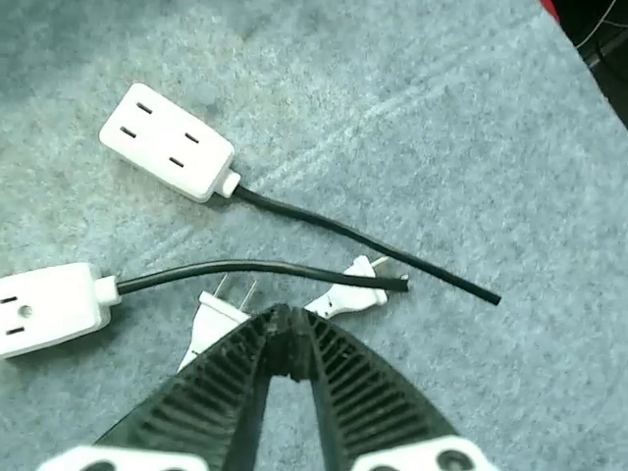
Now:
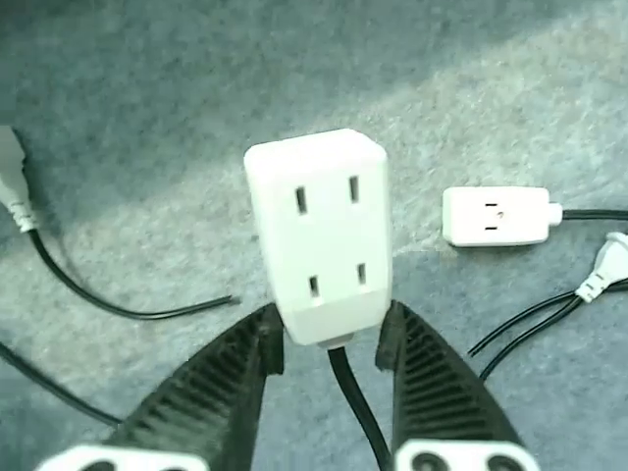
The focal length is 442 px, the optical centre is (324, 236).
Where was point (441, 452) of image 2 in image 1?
on the gripper
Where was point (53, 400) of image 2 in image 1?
out of view
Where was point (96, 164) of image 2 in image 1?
out of view
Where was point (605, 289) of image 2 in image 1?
hidden
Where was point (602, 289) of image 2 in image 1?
hidden
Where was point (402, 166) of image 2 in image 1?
out of view
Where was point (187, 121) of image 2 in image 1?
out of view
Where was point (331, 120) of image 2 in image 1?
out of view
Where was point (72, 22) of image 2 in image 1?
out of view
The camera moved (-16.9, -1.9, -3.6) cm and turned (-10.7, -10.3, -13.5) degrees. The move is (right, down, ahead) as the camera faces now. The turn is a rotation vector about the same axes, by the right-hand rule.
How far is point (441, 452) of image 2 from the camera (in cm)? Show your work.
Match in image 1: it moves with the camera, so can't triangulate
Depth ~ 7.7 cm
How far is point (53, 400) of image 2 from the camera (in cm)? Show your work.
Match in image 1: out of view, so can't triangulate
Depth ~ 25.7 cm
